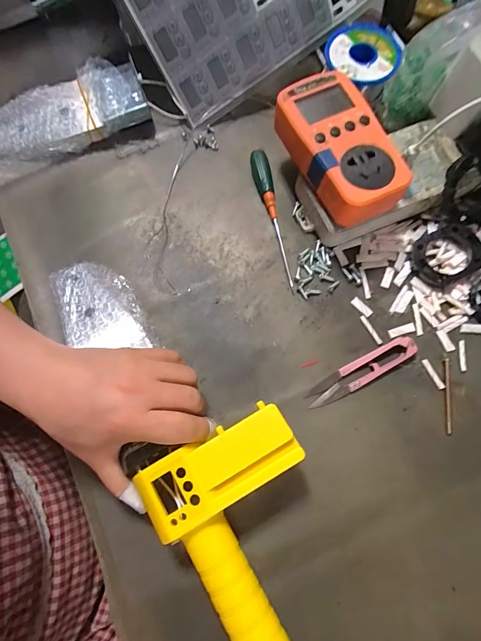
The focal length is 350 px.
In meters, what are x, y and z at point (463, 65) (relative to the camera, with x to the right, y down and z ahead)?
(0.183, -0.208, 0.311)

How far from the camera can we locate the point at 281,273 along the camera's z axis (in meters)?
0.329

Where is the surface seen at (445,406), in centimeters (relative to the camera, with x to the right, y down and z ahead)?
(17.2, 7.4, 29.5)

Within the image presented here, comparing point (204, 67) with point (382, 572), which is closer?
point (382, 572)

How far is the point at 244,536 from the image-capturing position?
25.6 cm

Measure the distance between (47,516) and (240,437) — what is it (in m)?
0.206

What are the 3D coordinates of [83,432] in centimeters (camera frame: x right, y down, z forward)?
(-10.2, 7.3, 22.0)

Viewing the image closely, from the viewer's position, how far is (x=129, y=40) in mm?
406

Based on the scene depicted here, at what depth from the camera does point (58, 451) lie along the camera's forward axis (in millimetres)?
339

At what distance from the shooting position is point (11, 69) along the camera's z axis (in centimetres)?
42.8

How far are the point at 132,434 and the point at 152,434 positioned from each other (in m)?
0.013

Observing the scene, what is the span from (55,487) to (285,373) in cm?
24.1

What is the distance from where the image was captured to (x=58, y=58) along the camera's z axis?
42.6cm

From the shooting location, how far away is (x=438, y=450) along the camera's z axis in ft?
0.929

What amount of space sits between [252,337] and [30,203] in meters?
0.252

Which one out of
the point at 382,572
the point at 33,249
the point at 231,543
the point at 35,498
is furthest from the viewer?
the point at 33,249

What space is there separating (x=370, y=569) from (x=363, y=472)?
0.070 m

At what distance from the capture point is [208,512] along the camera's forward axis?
8.73 inches

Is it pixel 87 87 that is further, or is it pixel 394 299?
pixel 87 87

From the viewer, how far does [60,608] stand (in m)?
0.288

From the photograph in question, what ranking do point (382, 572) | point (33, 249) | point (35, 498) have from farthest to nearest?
point (33, 249) → point (35, 498) → point (382, 572)

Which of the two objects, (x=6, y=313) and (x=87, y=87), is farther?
(x=87, y=87)

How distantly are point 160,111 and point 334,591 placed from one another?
1.514ft
